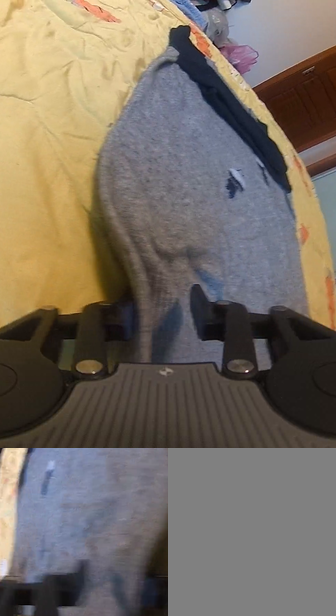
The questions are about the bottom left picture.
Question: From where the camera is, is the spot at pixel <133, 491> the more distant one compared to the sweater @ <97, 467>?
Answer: nope

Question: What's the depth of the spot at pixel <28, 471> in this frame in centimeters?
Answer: about 51.5 cm

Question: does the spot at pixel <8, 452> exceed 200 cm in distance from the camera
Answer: nope

